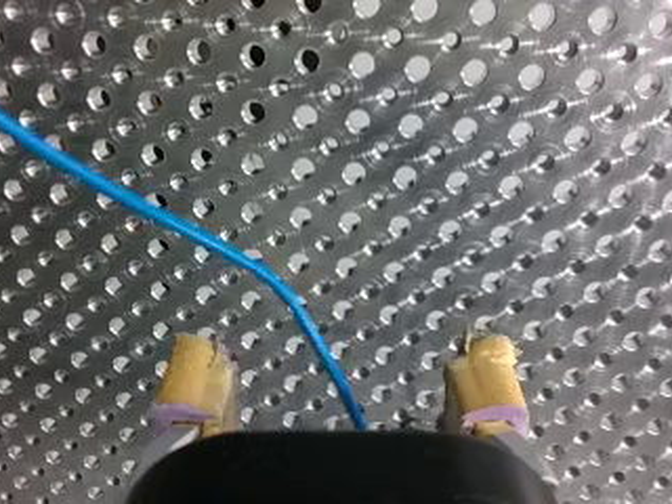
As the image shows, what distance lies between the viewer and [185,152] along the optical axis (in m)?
0.249

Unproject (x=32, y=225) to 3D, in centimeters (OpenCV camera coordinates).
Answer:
(-12.8, -1.1, 26.8)

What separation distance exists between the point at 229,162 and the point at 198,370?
13.6 cm

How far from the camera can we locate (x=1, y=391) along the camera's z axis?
30.3 cm

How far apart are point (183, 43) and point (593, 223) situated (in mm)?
167

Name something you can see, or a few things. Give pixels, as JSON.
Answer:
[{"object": "blue cable", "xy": [148, 215]}]

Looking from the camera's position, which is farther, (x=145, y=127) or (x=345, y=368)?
(x=345, y=368)

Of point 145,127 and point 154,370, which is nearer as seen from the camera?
point 145,127

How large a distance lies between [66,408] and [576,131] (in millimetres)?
259

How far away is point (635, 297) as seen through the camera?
25.2 cm

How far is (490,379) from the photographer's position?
0.392 feet

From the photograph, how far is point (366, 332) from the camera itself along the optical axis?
0.274 metres

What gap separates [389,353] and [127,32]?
16.5cm

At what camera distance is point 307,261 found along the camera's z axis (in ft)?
0.862

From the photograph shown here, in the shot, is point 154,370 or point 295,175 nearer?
point 295,175

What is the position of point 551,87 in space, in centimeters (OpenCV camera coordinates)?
(7.6, -5.8, 22.5)

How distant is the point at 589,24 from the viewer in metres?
0.217

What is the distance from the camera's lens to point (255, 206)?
0.843 feet
